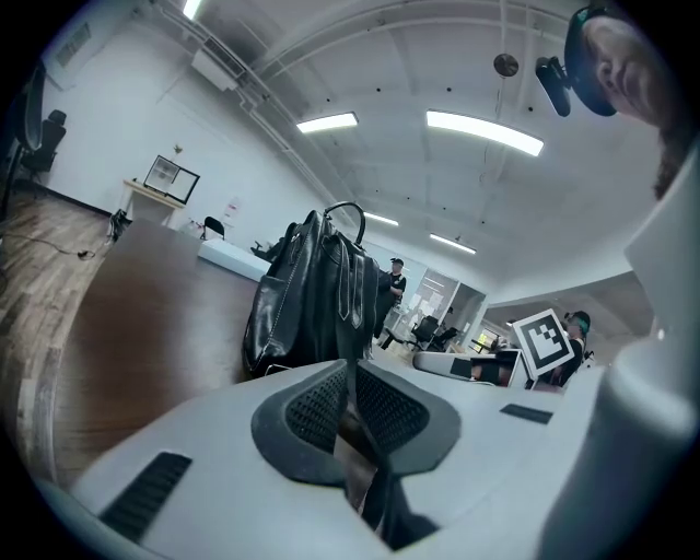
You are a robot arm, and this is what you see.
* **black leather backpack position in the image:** (312, 294)
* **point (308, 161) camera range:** 3.78 m
